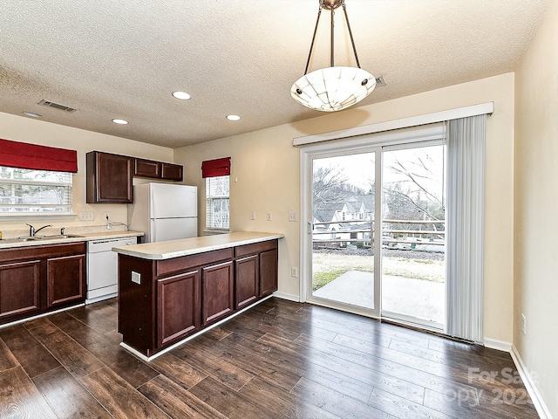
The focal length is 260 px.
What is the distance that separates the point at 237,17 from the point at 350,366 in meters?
2.61

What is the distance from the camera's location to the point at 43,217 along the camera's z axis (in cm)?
348

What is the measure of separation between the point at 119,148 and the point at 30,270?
2148 mm

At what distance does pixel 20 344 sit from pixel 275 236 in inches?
108

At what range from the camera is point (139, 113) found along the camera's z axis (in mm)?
3170

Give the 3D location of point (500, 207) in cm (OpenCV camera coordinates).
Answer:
(195, -2, 230)

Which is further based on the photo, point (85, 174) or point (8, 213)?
point (85, 174)

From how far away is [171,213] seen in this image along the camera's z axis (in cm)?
413

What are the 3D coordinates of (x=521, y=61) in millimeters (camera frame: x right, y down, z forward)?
(1898, -1155, 2041)

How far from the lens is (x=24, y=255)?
2.87 m

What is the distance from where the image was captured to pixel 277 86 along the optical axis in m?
2.51

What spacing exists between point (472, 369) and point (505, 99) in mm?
2273

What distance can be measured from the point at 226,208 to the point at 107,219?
6.07 ft

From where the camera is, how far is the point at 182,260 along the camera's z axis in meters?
2.36

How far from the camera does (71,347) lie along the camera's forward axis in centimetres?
235

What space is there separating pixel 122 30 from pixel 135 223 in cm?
312

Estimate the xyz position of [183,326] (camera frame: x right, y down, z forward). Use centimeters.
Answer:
(-88, 107, 239)

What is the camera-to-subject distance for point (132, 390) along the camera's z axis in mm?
1804

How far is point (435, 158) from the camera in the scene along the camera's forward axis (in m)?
2.68

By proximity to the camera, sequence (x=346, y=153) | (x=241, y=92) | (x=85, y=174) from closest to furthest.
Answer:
(x=241, y=92), (x=346, y=153), (x=85, y=174)

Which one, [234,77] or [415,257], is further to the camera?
[415,257]

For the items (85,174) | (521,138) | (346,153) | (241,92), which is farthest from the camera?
(85,174)

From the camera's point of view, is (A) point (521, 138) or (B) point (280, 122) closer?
(A) point (521, 138)
